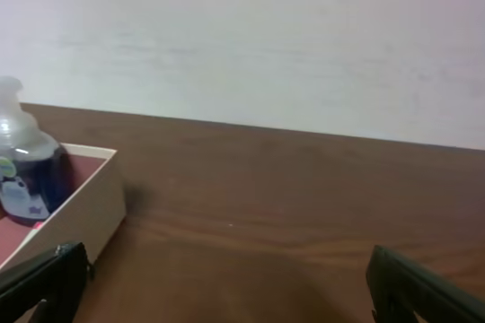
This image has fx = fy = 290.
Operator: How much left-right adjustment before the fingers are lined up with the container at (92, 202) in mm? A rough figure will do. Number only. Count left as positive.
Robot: +126
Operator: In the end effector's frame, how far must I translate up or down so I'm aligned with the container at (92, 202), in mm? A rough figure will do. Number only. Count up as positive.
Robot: -80
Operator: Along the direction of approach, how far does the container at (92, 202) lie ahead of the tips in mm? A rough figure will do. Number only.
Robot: 162
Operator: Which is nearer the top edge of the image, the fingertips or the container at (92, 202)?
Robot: the container at (92, 202)
